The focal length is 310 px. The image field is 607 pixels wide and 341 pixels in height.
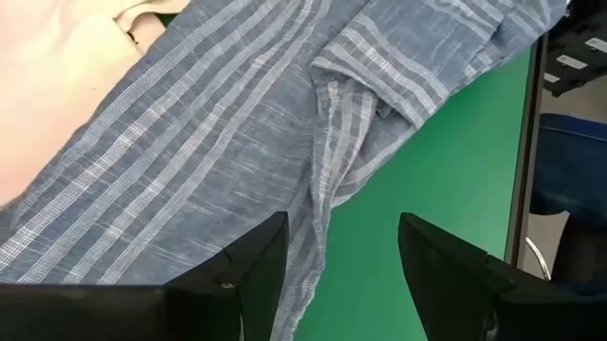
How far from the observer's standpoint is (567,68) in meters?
0.477

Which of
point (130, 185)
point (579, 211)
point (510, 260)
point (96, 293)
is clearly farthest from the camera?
point (579, 211)

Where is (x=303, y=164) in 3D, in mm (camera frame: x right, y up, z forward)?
(-2, 7, 240)

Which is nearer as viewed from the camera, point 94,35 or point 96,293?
point 96,293

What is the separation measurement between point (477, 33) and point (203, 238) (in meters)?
0.274

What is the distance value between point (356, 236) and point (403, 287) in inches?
2.18

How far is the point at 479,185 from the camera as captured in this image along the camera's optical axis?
275 millimetres

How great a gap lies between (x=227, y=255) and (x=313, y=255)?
160 mm

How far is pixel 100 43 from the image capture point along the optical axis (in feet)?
0.766

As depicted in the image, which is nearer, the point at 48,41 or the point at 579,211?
the point at 48,41

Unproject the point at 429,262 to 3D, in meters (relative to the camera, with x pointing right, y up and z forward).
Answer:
(0.033, -0.024, 0.081)

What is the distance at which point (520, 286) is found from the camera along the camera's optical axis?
2.30 inches

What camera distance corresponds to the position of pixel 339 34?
24.5 centimetres

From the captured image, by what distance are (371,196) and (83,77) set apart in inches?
9.46

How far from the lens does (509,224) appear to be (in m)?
0.273

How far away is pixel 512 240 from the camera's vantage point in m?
0.270

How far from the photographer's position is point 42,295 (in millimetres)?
36

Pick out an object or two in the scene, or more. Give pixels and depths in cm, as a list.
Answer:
- striped shirt (210,142): 22.9 cm
